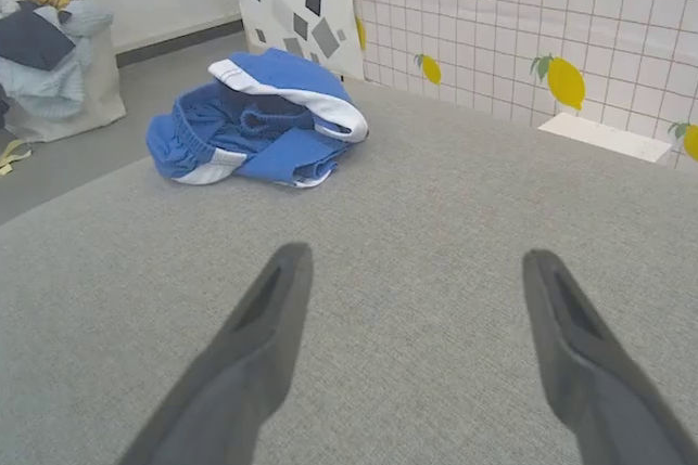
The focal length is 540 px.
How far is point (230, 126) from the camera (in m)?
0.50
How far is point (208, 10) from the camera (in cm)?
201.8
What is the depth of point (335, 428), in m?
0.26
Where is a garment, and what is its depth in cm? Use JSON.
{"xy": [264, 124], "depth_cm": 48.6}
